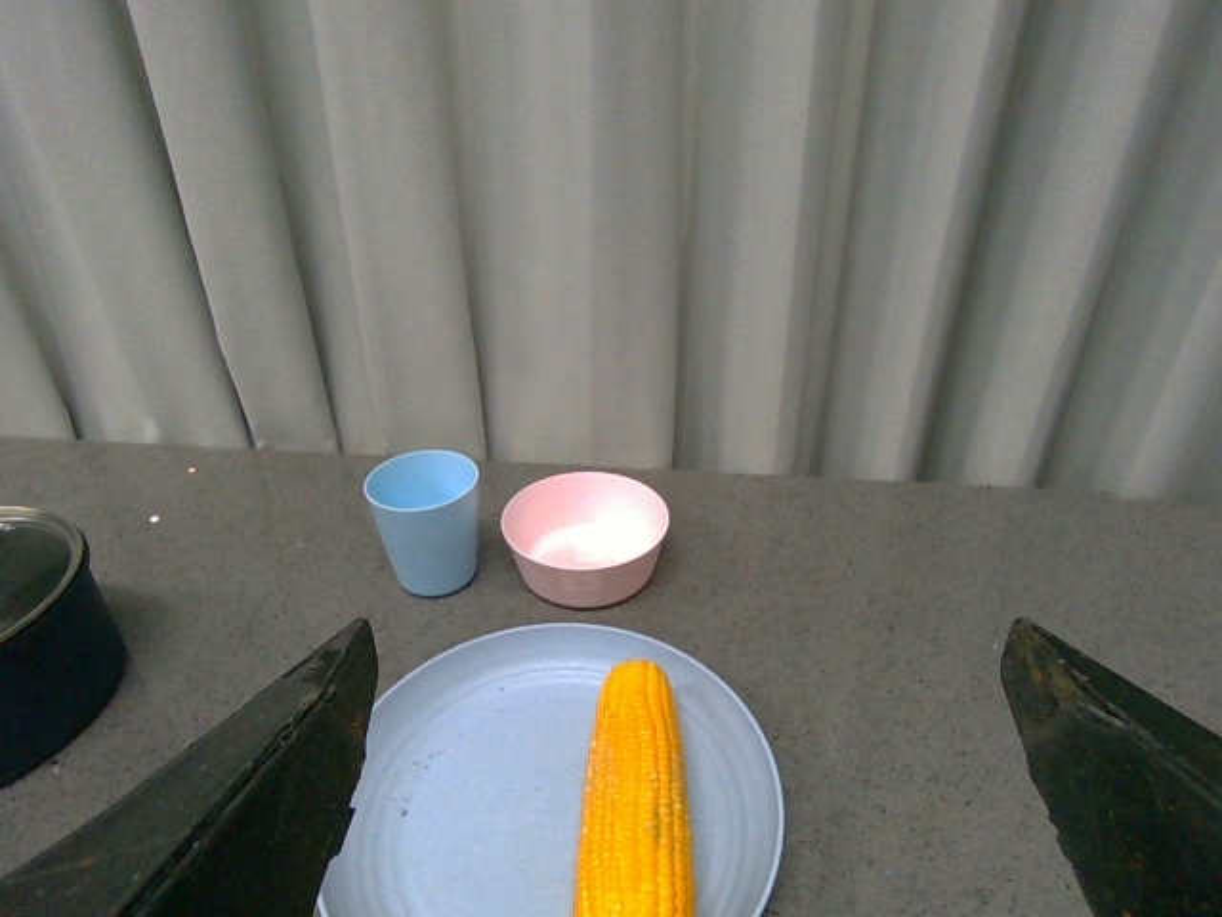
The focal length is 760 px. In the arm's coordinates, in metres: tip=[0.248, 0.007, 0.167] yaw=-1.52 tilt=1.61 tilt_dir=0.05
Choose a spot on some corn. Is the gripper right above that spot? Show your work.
Corn: pixel (636, 801)
Where the gripper would land: below the picture
Gap right in the picture ≈ -0.003 m
Gap up in the picture ≈ 0.155 m
Picture right, in the arm's axes = (cos(yaw), sin(yaw)) = (cos(-1.52), sin(-1.52)) = (0.051, -0.999)
Picture up, in the arm's axes = (-sin(yaw), cos(yaw)) = (0.999, 0.051)
Move = gap right × picture right + gap up × picture up = -0.003 × (0.051, -0.999) + 0.155 × (0.999, 0.051) = (0.155, 0.011) m
Target = tip + move = (0.248, 0.007) + (0.155, 0.011) = (0.403, 0.018) m
Distance to move = √(0.155² + 0.011²) = 0.155 m
Lined up (within 0.02 m)? 0.155 ≥ 0.02, so no
